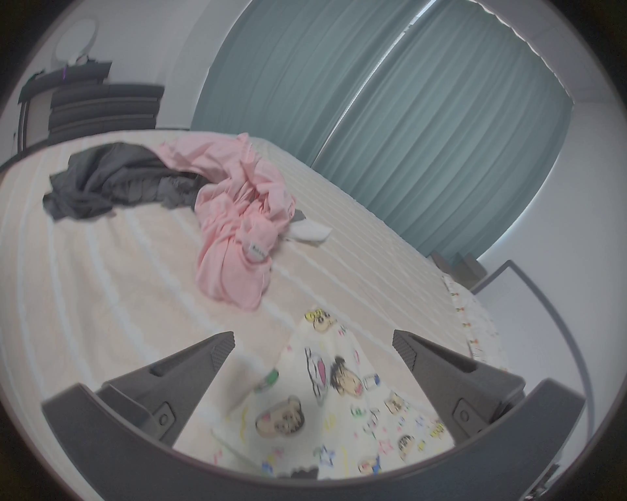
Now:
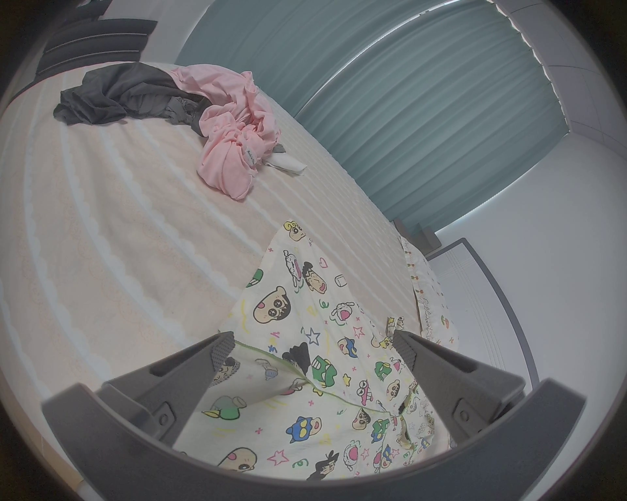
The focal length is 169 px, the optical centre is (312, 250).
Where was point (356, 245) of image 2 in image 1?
[401, 314]
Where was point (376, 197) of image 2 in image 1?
[408, 234]
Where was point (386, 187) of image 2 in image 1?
[418, 221]
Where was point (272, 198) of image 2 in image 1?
[294, 289]
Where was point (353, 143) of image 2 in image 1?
[375, 181]
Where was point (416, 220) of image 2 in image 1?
[455, 249]
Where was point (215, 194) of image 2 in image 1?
[220, 307]
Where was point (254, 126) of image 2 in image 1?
[260, 204]
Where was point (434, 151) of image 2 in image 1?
[460, 172]
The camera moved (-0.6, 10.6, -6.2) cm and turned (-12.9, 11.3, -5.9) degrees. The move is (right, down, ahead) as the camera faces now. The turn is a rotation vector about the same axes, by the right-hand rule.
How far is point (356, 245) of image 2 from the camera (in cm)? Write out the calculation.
Match in image 1: (401, 314)
Lens distortion: too large to triangulate
Depth ≈ 52.6 cm
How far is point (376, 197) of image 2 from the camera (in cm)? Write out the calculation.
Match in image 1: (408, 234)
Lens distortion: too large to triangulate
Depth ≈ 143.0 cm
